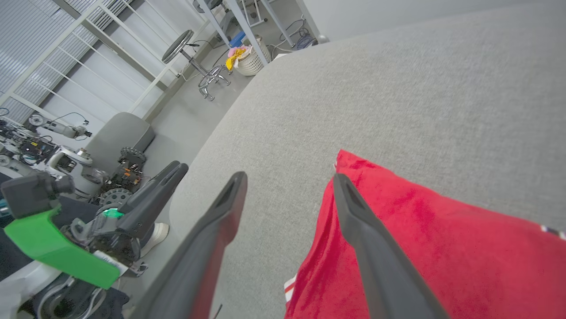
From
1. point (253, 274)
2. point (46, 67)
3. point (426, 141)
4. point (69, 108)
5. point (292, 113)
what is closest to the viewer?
point (426, 141)

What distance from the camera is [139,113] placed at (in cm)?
322.6

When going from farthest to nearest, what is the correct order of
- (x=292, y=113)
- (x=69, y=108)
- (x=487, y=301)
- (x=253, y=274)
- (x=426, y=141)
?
(x=69, y=108), (x=292, y=113), (x=253, y=274), (x=426, y=141), (x=487, y=301)

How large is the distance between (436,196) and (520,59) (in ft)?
0.580

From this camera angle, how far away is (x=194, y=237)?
70 mm

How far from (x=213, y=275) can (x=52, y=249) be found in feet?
0.593

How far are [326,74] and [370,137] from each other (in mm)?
174

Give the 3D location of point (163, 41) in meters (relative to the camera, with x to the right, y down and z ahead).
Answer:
(-1.693, -1.672, 3.071)

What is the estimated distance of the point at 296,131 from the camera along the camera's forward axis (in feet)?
1.102

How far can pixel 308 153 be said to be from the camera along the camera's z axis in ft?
0.977

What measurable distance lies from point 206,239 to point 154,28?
3824 millimetres

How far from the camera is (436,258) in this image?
0.136 metres

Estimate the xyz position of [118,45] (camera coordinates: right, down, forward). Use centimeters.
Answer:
(-214.4, -149.0, 278.9)

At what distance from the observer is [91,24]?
2.525m

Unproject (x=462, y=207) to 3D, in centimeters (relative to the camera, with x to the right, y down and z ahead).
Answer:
(12.6, 3.4, 14.9)

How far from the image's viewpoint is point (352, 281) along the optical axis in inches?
6.15

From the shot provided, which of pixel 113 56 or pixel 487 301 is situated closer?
pixel 487 301

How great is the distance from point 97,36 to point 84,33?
13.2cm

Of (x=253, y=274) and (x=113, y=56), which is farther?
(x=113, y=56)

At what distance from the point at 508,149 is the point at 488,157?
0.015m

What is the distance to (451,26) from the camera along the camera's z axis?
0.275 m

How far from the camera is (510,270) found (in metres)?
0.111

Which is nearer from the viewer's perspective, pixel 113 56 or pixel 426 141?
pixel 426 141
